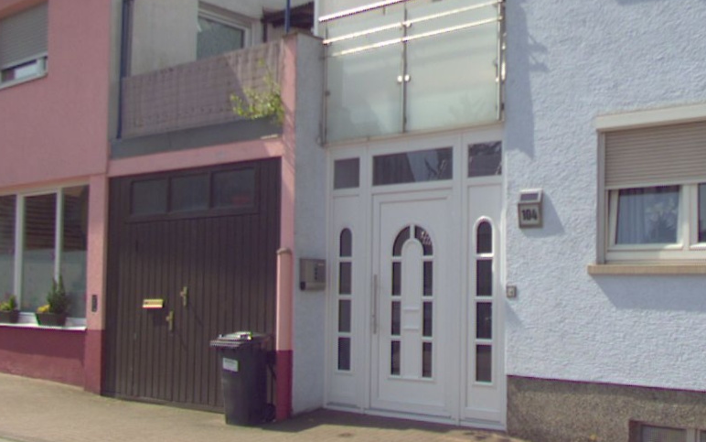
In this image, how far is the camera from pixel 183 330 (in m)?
10.8

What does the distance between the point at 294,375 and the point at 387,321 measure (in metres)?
1.11

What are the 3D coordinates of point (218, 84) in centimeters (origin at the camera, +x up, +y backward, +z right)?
(154, -1075, -156)

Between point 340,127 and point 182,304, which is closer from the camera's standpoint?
point 340,127

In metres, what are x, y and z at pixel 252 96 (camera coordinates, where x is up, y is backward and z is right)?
(1.31, -10.00, -1.08)

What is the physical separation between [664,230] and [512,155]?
151 cm

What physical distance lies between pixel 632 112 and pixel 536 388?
248cm

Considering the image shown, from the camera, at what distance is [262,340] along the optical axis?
9401 mm

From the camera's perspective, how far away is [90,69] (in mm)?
12343

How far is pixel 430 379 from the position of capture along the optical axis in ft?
29.3

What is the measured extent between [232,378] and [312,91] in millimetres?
3054

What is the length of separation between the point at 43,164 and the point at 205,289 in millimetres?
3964

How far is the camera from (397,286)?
9362 millimetres

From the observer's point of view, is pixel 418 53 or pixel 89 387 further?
pixel 89 387

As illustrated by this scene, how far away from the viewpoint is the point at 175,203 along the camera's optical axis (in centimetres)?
1110

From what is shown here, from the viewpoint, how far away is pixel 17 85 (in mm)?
13648

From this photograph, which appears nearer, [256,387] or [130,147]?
[256,387]

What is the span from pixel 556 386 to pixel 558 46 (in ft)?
9.60

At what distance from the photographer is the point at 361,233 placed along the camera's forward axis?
10.3m

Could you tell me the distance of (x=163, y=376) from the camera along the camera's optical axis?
1101cm

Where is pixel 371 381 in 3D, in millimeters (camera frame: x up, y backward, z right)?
(-1619, -9411, 203)

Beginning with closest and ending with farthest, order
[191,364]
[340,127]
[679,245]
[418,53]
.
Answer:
[679,245], [418,53], [340,127], [191,364]

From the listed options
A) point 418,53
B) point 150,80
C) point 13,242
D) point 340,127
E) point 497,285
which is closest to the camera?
point 497,285
